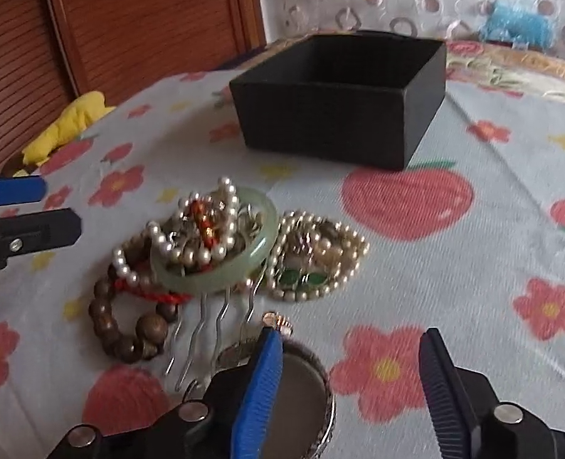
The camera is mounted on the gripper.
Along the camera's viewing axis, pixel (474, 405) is 72 mm out.
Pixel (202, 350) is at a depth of 169 mm.
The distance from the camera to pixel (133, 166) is 326 mm.
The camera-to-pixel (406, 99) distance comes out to 205 mm.
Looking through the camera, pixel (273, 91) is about 247 mm away.
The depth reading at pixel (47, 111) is 837 mm.
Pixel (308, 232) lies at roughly 198 mm from the camera.
